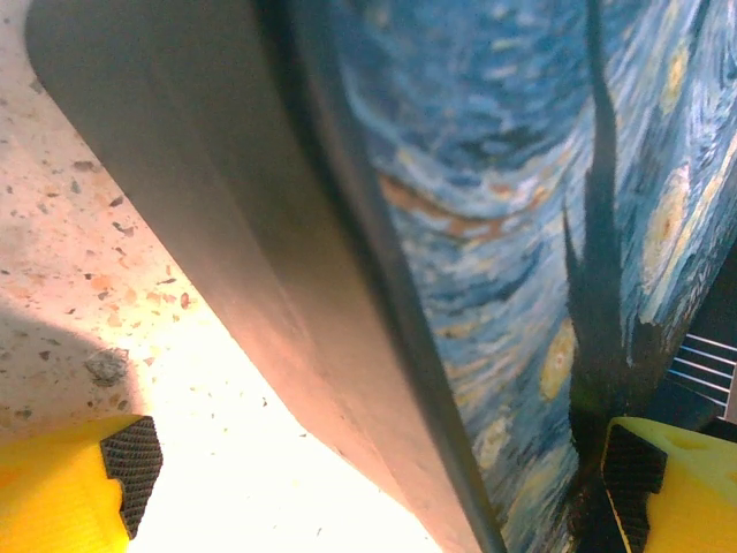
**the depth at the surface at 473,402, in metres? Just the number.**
0.049

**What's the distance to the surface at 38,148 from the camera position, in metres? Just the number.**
0.075

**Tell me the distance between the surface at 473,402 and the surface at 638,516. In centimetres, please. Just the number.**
5.7

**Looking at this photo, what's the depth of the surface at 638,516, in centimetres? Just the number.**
8.0

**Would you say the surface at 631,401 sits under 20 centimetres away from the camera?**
Yep.

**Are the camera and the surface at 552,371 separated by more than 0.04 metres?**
Yep.

